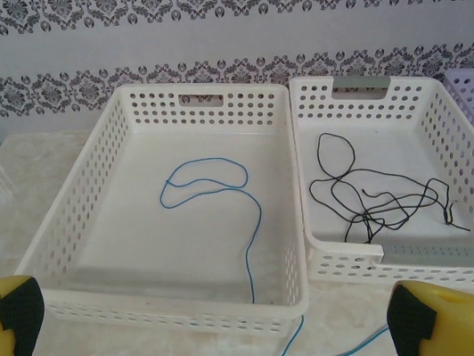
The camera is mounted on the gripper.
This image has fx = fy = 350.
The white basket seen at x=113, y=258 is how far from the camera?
41 cm.
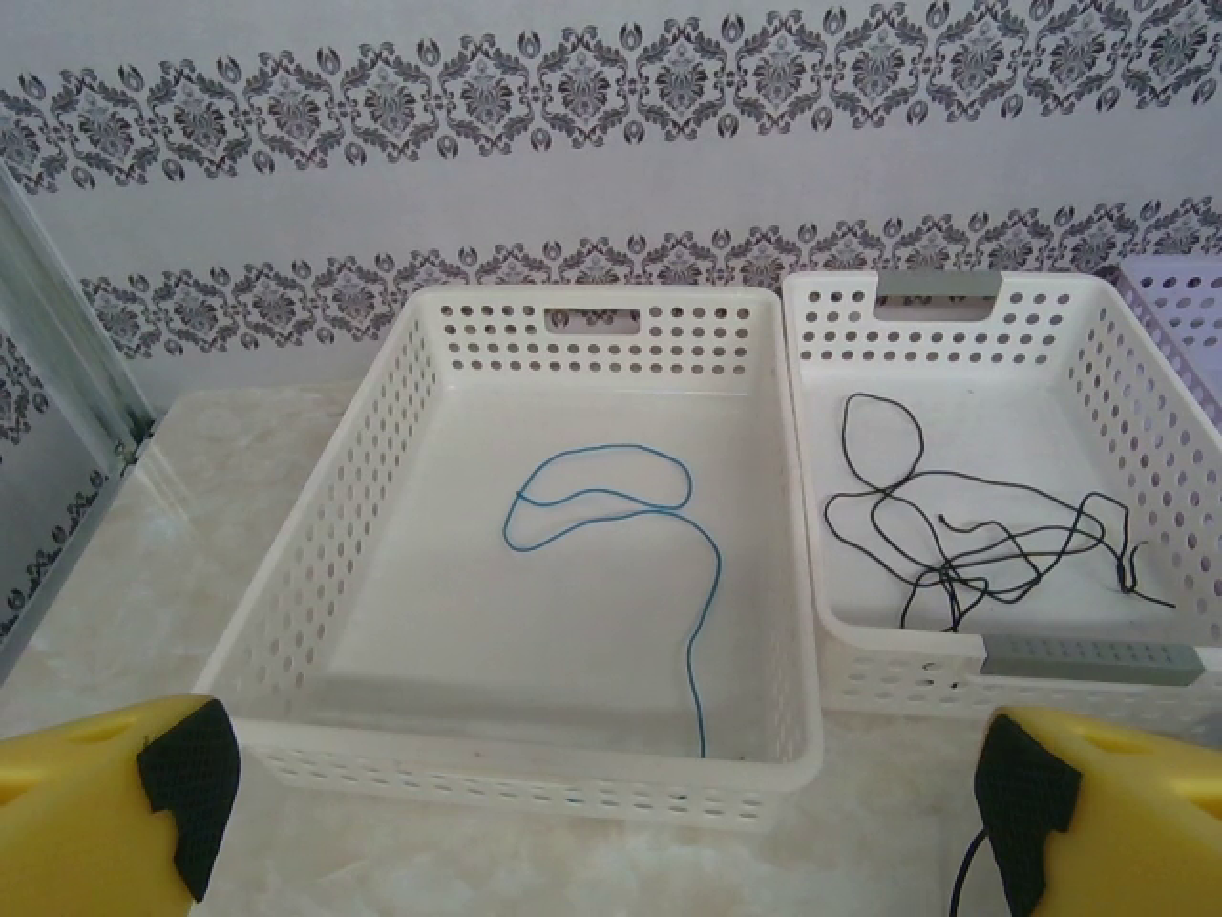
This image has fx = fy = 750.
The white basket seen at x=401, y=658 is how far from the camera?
41 cm.
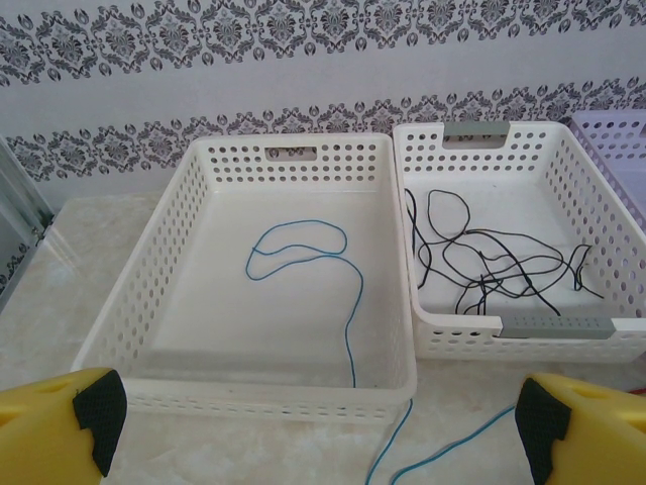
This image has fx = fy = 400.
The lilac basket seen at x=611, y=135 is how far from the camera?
50 cm.
